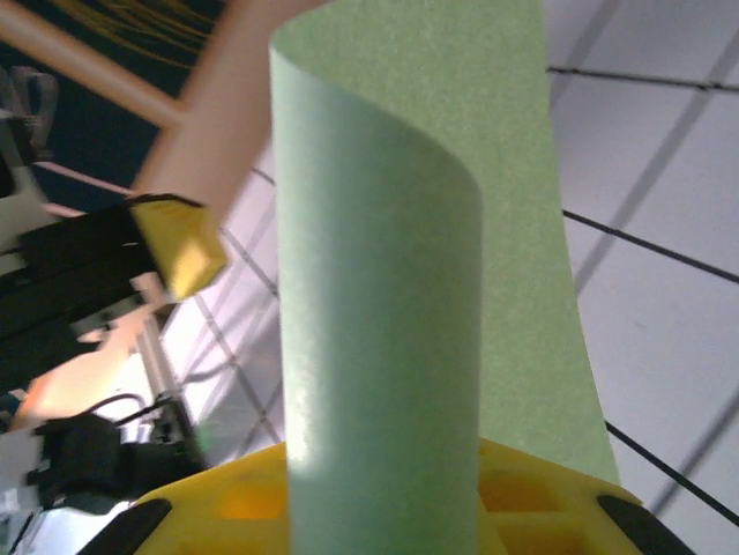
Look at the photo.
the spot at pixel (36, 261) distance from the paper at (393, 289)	25 centimeters
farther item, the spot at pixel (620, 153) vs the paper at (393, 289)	The spot at pixel (620, 153)
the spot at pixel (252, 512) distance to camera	7 centimeters
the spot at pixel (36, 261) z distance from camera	23 centimeters
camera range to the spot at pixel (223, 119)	69 centimeters
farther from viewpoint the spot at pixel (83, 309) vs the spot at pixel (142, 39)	The spot at pixel (142, 39)
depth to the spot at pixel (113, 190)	65 centimeters
